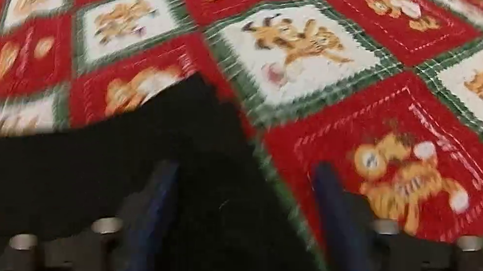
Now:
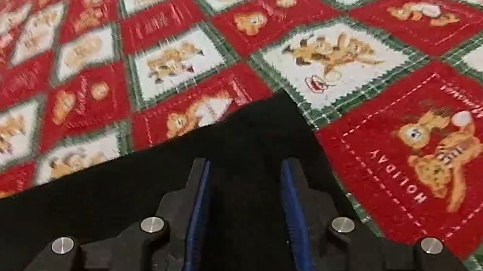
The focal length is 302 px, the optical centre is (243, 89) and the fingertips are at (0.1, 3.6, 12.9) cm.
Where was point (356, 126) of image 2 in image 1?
[312, 135]
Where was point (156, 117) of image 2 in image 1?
[96, 83]
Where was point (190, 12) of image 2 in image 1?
out of view
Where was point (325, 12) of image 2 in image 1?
out of view
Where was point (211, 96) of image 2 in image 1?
[159, 69]
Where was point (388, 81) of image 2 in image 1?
[354, 86]
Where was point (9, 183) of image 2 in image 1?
out of view
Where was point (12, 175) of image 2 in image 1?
out of view
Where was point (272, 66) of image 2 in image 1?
[228, 43]
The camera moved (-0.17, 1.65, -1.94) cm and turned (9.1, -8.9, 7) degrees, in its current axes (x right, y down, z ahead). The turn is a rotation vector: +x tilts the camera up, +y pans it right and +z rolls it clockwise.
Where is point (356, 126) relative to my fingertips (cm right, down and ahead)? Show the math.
In image 1: (312, 135)
Lens distortion: small
With the camera's turn undone = (312, 135) rotated by (-9.1, 8.9, -7) degrees = (376, 177)
Parallax in y = 177 − 126 = 51 px
Pixels from centre = 177 − 89 = 88 px
Depth = (focal length × move down − pixels from centre × move ahead) ÷ parallax = (302 × 1.65 − 88 × (-1.94)) ÷ 51 = (498.3 − (-170.72)) ÷ 51 = 669.02 ÷ 51 = 13.1 cm
Right of the camera ≈ 5.2 cm
Down from the camera ≈ 1.7 cm
From the fingertips = (right, down, depth) − fingertips = (5.2, 1.7, 13.1) − (0.1, 3.6, 12.9) = (5.1, -1.9, 0.2) cm
Between the fingers? no
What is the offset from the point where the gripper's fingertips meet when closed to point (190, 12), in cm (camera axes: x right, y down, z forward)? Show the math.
In image 1: out of view, so can't triangulate
Depth by eye ≈ 32.5 cm
Right of the camera ≈ -5.9 cm
Down from the camera ≈ -8.5 cm
From the fingertips = (right, down, depth) − fingertips = (-5.9, -8.5, 32.5) − (0.1, 3.6, 12.9) = (-6.0, -12.1, 19.6) cm
Between the fingers? no
